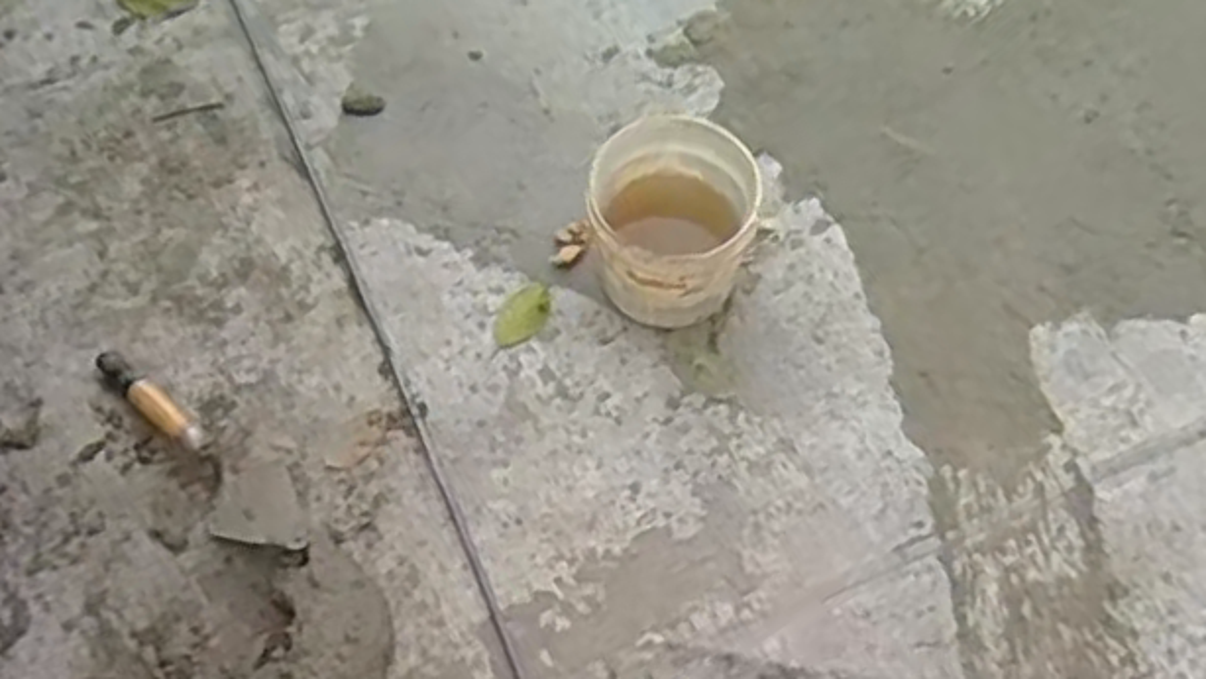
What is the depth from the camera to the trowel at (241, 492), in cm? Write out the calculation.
Edges: (96, 357), (306, 548)
Real size across the line of sight ≈ 32.6 cm
Size in the image = √((306 - 96)² + (548 - 357)²) = 284 px
Focal length ≈ 1120 px
Depth = focal length · real size / size in the image = 1120 · 32.6 / 284 = 128.6 cm
